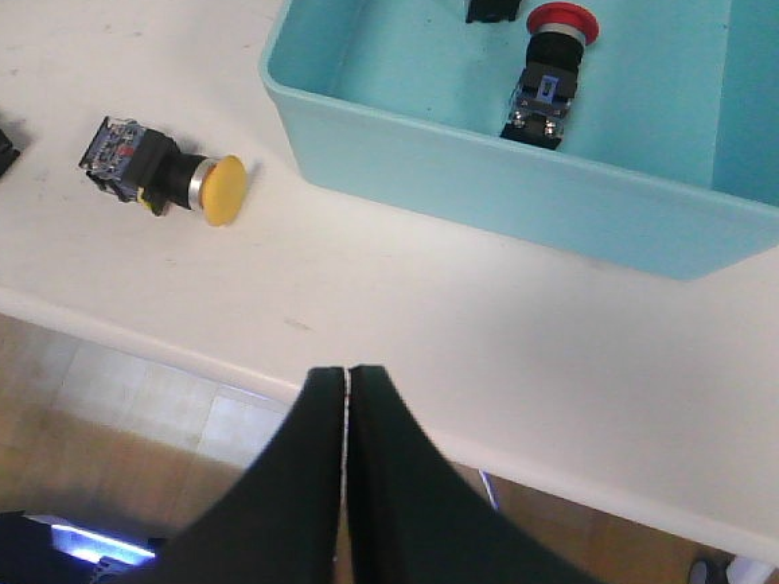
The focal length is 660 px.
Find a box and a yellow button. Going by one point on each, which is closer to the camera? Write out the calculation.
Box: pixel (389, 89), depth ≈ 40.3 cm
Yellow button: pixel (224, 190), depth ≈ 35.6 cm
Compare the depths: 35.6 < 40.3
Closer to the camera: yellow button
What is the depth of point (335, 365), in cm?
34.9
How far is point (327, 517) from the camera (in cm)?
7.0
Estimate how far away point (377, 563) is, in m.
0.067
